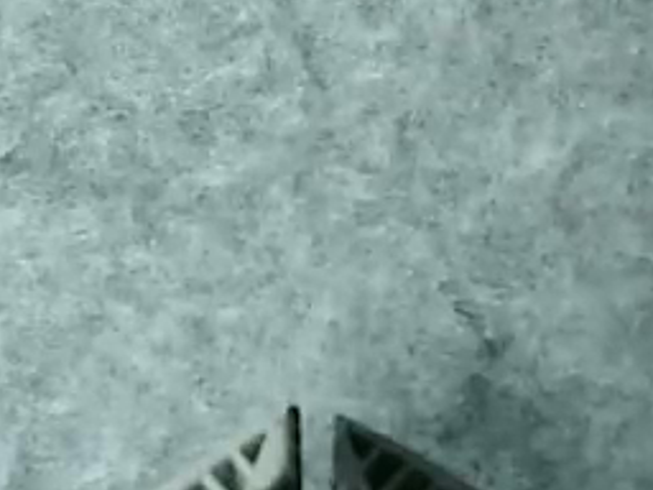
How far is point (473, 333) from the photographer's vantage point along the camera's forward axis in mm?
145

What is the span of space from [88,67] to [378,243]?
0.047m

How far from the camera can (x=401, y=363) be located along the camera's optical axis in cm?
14.5

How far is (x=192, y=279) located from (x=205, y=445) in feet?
0.071

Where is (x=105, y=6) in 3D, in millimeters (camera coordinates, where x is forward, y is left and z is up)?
(163, 30, 32)

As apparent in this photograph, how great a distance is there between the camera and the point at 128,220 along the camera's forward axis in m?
0.154

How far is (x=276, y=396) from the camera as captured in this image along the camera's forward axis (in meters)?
0.145

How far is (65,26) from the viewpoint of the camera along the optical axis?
6.42 inches

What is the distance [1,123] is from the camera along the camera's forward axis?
0.525 ft

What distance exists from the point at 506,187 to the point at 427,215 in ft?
0.036

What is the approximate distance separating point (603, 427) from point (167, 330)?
57 mm

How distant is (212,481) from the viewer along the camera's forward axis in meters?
0.115

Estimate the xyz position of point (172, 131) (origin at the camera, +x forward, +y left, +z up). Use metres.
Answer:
(0.157, 0.020, 0.015)

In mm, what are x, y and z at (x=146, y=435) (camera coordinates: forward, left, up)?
(147, 23, -24)

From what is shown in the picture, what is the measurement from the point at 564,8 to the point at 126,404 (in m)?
0.078

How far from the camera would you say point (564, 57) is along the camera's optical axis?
0.502 feet

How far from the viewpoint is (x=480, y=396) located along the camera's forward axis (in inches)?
5.63

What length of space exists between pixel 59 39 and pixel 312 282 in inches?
1.92
